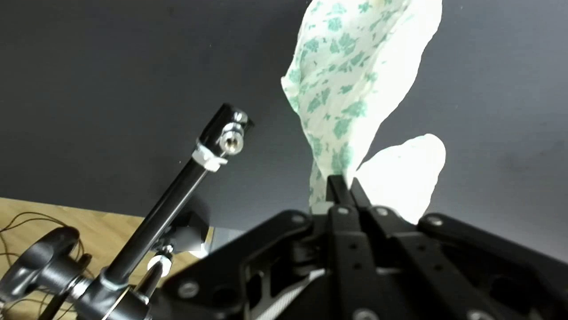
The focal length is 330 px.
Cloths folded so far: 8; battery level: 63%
### Please tell me the depth of the surface at x=529, y=173 as seen from the camera. (in cm) Just the number.
47

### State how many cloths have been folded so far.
So far, 8 cloths have been folded.

### Between the stand at x=164, y=218 and the surface at x=300, y=176, what's closest to the camera?
stand at x=164, y=218

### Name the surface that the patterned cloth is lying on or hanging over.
A dark, flat surface.

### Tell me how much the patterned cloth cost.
I can't tell from the photo what the cloth cost.

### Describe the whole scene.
A black gripper reaches in from the bottom of the view, with its tips at a white cloth that has a green pattern. The cloth is over a dark, flat surface. At the lower left there is a black and silver metal arm with a knob, with some thin wires on a light wood-look surface.

### What is the distance between the stand at x=164, y=218 and the surface at x=300, y=176, measured point to point (cm)? Just the number.
24

